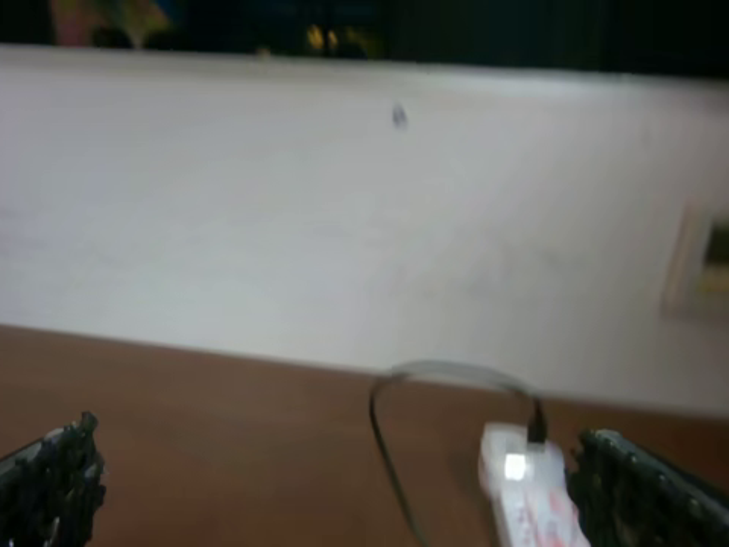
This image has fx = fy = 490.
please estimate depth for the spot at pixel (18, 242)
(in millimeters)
668 millimeters

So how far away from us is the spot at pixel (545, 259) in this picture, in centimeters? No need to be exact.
62 centimeters

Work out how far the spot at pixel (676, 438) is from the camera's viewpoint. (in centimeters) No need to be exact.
59 centimeters

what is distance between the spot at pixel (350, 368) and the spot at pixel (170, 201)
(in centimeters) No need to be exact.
33 centimeters

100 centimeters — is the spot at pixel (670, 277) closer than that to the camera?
yes

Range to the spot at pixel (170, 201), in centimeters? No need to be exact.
63 centimeters

